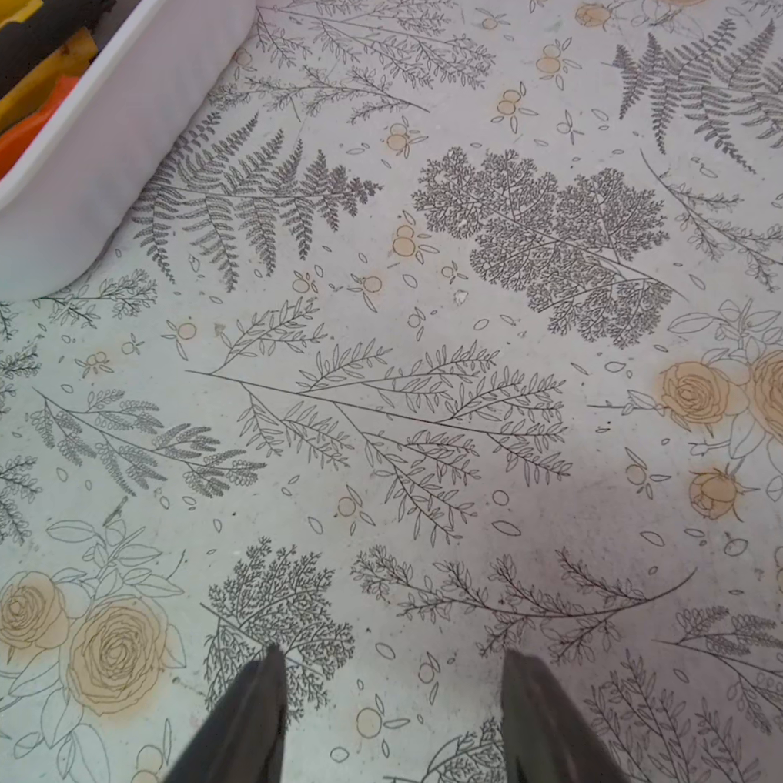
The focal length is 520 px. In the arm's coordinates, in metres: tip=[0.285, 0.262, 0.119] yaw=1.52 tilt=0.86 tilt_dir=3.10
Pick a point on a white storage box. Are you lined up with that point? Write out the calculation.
White storage box: at (25, 239)
Going straight down, the gripper lands at: (392, 664)
Error right in the picture ≈ -0.144 m
Error up in the picture ≈ 0.142 m
Picture right, in the arm's axes = (cos(yaw), sin(yaw)) = (cos(1.52), sin(1.52)) = (0.051, 0.999)
Picture up, in the arm's axes = (-sin(yaw), cos(yaw)) = (-0.999, 0.051)
Move = error right × picture right + error up × picture up = -0.144 × (0.051, 0.999) + 0.142 × (-0.999, 0.051) = (-0.149, -0.137) m
Goal = tip + move = (0.285, 0.262) + (-0.149, -0.137) = (0.136, 0.125) m
Length of the move = √((-0.149)² + (-0.137)²) = 0.202 m
Lined up (within 0.02 m)? 0.202 ≥ 0.02, so no
